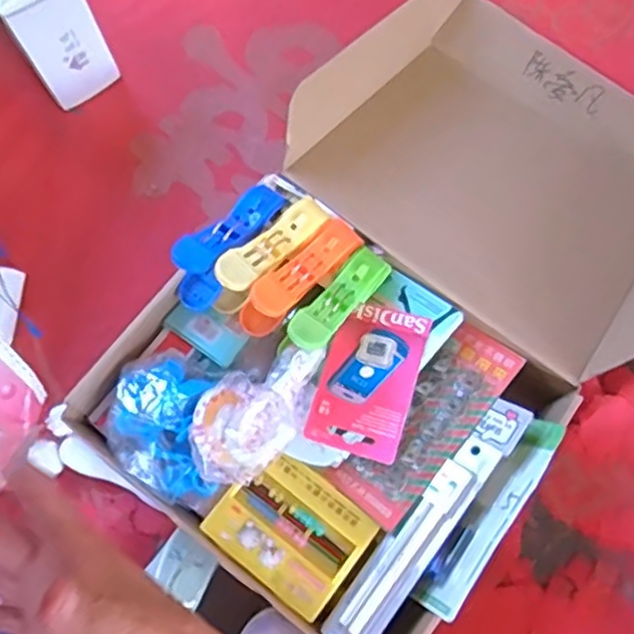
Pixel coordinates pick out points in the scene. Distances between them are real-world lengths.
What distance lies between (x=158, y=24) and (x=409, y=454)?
0.533 metres

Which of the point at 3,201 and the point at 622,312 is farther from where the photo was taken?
the point at 3,201

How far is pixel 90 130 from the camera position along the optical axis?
69.7 cm

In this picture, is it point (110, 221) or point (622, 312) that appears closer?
point (622, 312)

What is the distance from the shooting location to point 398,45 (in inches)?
26.40

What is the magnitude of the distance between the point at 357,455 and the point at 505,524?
12.2 cm

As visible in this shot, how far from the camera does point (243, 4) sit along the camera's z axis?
739 mm

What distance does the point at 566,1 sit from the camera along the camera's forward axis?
75.7 centimetres

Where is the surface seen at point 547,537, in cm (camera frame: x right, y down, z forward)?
(19.9, 19.0, 57.9)

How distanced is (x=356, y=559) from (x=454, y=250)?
28.4cm

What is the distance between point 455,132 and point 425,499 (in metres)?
0.366

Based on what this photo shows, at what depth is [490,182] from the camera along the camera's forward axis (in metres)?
0.662

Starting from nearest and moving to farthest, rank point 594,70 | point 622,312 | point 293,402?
point 293,402, point 622,312, point 594,70

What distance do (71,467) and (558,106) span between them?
0.597m

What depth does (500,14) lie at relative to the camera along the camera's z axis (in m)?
0.730

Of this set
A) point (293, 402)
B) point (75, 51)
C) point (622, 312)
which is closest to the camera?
point (293, 402)

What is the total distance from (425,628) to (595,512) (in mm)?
193

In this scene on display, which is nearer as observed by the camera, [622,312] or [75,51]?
[622,312]

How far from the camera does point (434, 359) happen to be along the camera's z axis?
57.0cm

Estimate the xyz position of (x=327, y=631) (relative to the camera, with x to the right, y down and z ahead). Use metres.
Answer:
(0.008, 0.234, 0.501)

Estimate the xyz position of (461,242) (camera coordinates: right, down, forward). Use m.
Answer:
(0.134, -0.069, 0.625)

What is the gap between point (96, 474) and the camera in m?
0.582

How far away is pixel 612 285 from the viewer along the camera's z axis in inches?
24.05
